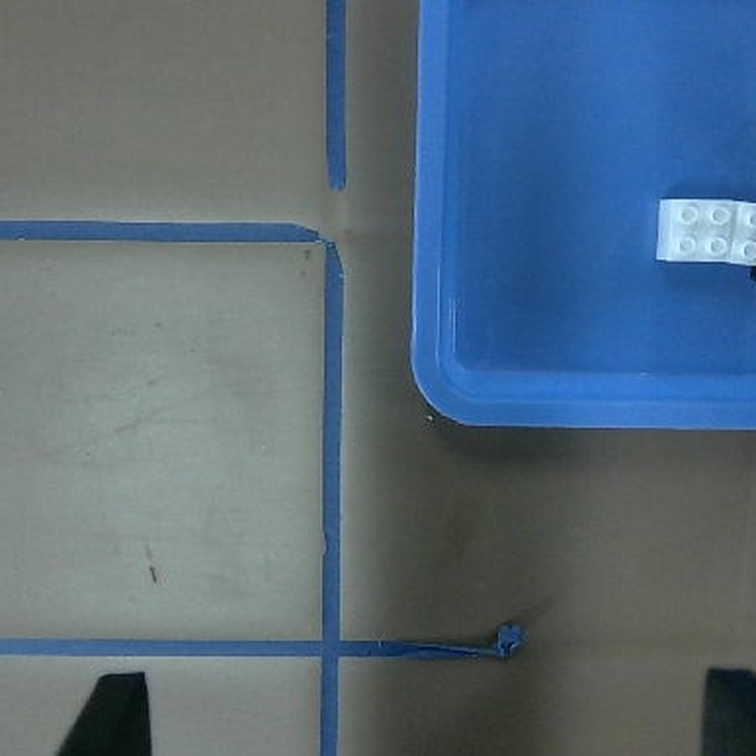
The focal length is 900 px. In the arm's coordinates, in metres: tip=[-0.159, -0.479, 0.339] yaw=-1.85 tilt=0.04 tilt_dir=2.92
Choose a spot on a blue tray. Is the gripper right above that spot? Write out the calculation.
Blue tray: pixel (631, 49)
Spot straight below the gripper: (381, 367)
Error right in the image ≈ 0.134 m
Error up in the image ≈ 0.168 m
Image right, in the arm's axes = (cos(yaw), sin(yaw)) = (cos(-1.85), sin(-1.85)) = (-0.276, -0.961)
Image up, in the arm's axes = (-sin(yaw), cos(yaw)) = (0.961, -0.276)
Move = error right · image right + error up · image up = 0.134 · (-0.276, -0.961) + 0.168 · (0.961, -0.276) = (0.124, -0.175) m
Goal = tip + move = (-0.159, -0.479) + (0.124, -0.175) = (-0.035, -0.654) m
Distance to move = √(0.124² + (-0.175)²) = 0.214 m
Lined up (within 0.02 m)? 0.214 ≥ 0.02, so no
